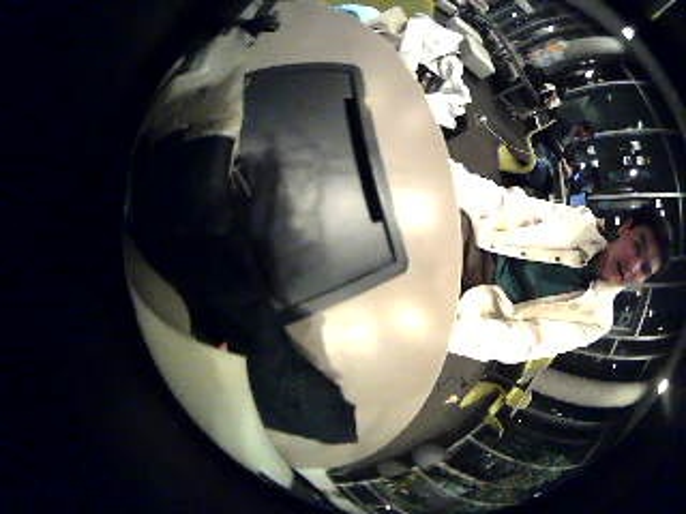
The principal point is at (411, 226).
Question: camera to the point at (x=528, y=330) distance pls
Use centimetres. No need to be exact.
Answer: 28 centimetres.

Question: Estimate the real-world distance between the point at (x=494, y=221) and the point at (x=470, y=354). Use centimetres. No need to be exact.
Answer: About 36 centimetres apart.

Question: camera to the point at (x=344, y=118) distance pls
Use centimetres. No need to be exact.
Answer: 12 centimetres, roughly.

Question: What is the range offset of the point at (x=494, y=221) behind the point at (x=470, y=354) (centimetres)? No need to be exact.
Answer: Estimated 16 centimetres.

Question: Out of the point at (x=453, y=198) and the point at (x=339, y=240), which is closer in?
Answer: It looks like the point at (x=339, y=240) is nearer.

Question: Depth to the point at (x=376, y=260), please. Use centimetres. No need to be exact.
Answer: It's roughly 13 centimetres from the lens.

